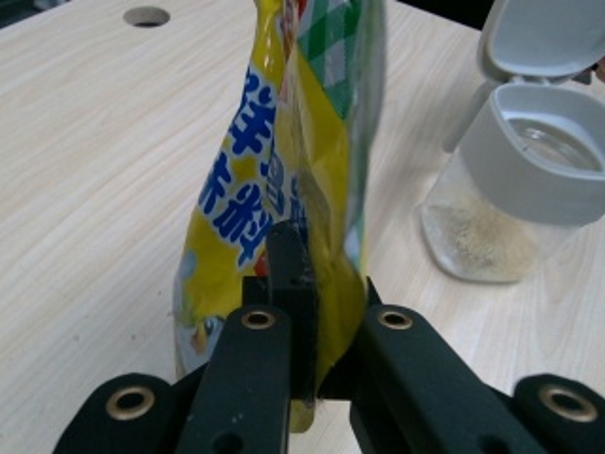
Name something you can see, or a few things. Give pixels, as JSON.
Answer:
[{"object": "pouch", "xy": [290, 142]}]

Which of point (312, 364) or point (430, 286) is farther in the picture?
point (430, 286)

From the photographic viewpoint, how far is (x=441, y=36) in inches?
19.75

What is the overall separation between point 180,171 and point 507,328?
0.801 feet

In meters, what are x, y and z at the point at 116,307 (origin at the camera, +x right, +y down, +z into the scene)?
(-0.108, 0.046, 0.228)

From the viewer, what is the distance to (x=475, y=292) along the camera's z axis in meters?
0.279

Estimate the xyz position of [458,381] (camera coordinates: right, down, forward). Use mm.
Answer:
(22, 22, 60)

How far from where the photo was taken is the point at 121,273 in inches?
9.48

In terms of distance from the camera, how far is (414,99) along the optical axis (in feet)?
1.346

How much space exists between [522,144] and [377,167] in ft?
0.456

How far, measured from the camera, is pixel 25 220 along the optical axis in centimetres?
25.1

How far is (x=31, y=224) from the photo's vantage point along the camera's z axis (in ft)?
0.821

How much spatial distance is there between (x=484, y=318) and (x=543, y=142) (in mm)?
114

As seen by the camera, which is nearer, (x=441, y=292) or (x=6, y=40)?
(x=441, y=292)

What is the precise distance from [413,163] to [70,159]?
10.61 inches

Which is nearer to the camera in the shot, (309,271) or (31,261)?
(309,271)

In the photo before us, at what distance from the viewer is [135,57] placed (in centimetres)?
38.1

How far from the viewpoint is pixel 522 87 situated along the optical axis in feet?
0.813
